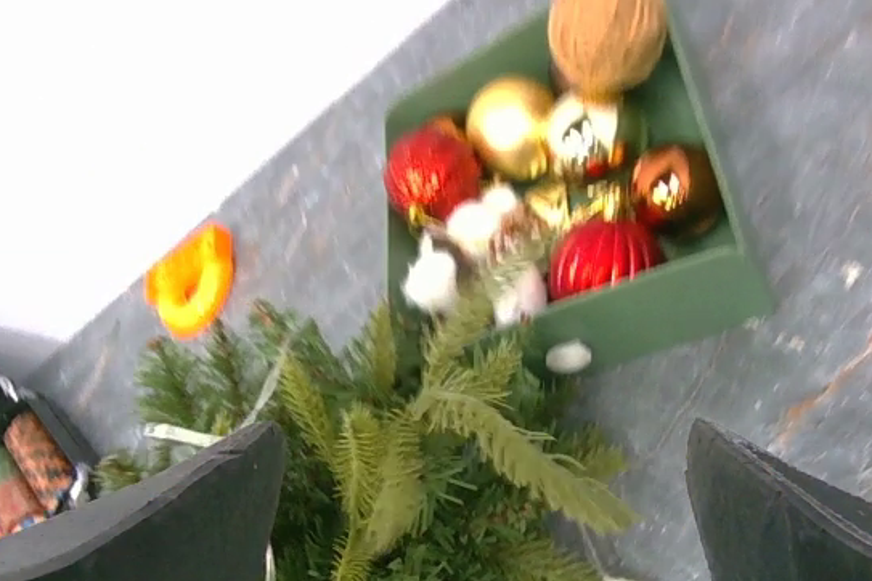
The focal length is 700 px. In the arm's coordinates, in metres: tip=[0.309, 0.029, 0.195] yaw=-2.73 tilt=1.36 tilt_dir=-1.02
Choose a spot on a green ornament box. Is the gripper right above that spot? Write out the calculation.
Green ornament box: at (704, 292)
Going straight down, the gripper lands at: (741, 554)
Error right in the image ≈ 0.013 m, ignoring height (the point only appears left of the landing spot because of the viewpoint)
Error up in the image ≈ 0.101 m
Image right, in the arm's axes = (cos(yaw), sin(yaw)) = (cos(-2.73), sin(-2.73)) = (-0.916, -0.400)
Image up, in the arm's axes = (-sin(yaw), cos(yaw)) = (0.400, -0.916)
Move = error right × image right + error up × image up = 0.013 × (-0.916, -0.400) + 0.101 × (0.400, -0.916) = (0.028, -0.098) m
Goal = tip + move = (0.309, 0.029) + (0.028, -0.098) = (0.337, -0.069) m
Length of the move = √(0.028² + (-0.098)²) = 0.102 m
Lined up (within 0.02 m)? 0.102 ≥ 0.02, so no
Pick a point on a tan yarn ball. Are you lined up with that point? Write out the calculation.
Tan yarn ball: at (609, 10)
Going straight down, the gripper lands at: (741, 554)
Error right in the image ≈ 0.001 m
Error up in the image ≈ 0.236 m
Image right, in the arm's axes = (cos(yaw), sin(yaw)) = (cos(-2.73), sin(-2.73)) = (-0.916, -0.400)
Image up, in the arm's axes = (-sin(yaw), cos(yaw)) = (0.400, -0.916)
Move = error right × image right + error up × image up = 0.001 × (-0.916, -0.400) + 0.236 × (0.400, -0.916) = (0.093, -0.217) m
Goal = tip + move = (0.309, 0.029) + (0.093, -0.217) = (0.402, -0.188) m
Length of the move = √(0.093² + (-0.217)²) = 0.236 m
Lined up (within 0.02 m)? 0.236 ≥ 0.02, so no
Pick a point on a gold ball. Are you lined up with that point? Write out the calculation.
Gold ball: at (509, 108)
Going straight down, the gripper lands at: (741, 554)
Error right in the image ≈ -0.074 m
Error up in the image ≈ 0.242 m
Image right, in the arm's axes = (cos(yaw), sin(yaw)) = (cos(-2.73), sin(-2.73)) = (-0.916, -0.400)
Image up, in the arm's axes = (-sin(yaw), cos(yaw)) = (0.400, -0.916)
Move = error right × image right + error up × image up = -0.074 × (-0.916, -0.400) + 0.242 × (0.400, -0.916) = (0.165, -0.192) m
Goal = tip + move = (0.309, 0.029) + (0.165, -0.192) = (0.474, -0.163) m
Length of the move = √(0.165² + (-0.192)²) = 0.253 m
Lined up (within 0.02 m)? 0.253 ≥ 0.02, so no
